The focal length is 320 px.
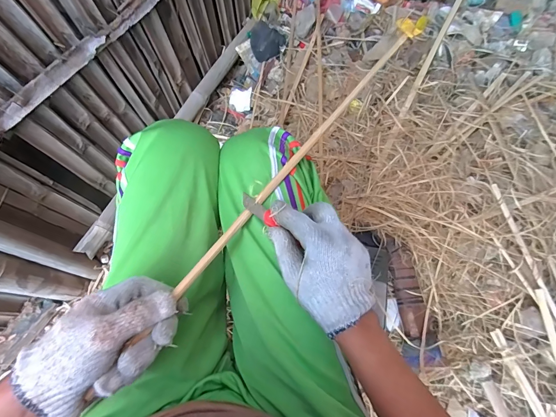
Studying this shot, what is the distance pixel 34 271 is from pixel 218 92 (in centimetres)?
67.5

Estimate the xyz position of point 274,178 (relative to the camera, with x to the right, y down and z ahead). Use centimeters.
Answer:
(-0.5, -4.0, 42.8)

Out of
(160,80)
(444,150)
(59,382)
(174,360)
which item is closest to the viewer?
(59,382)

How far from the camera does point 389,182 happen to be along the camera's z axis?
2.637 feet

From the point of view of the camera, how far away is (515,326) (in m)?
0.719

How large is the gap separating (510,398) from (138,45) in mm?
1082

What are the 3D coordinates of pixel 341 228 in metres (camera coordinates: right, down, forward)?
(0.072, 0.023, 0.369)

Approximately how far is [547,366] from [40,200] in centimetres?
111.5

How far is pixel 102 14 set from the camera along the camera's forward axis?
572 millimetres

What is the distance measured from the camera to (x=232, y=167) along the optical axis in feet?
1.434

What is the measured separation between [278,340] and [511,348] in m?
0.603

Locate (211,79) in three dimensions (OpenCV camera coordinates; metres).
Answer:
(-0.191, -0.370, 0.905)

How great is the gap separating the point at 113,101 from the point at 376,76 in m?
0.707

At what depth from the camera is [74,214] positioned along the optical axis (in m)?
0.680

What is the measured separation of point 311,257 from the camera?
1.142 ft

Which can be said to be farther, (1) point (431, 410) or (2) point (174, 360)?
(2) point (174, 360)

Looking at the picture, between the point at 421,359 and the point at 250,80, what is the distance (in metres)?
0.863

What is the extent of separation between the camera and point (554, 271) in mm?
775

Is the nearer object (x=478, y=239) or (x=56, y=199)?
(x=56, y=199)

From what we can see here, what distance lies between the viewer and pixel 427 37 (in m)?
0.990

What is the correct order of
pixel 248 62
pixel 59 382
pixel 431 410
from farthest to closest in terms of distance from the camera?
pixel 248 62
pixel 431 410
pixel 59 382

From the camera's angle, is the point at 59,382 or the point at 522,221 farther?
the point at 522,221

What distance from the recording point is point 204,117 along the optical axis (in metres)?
0.931
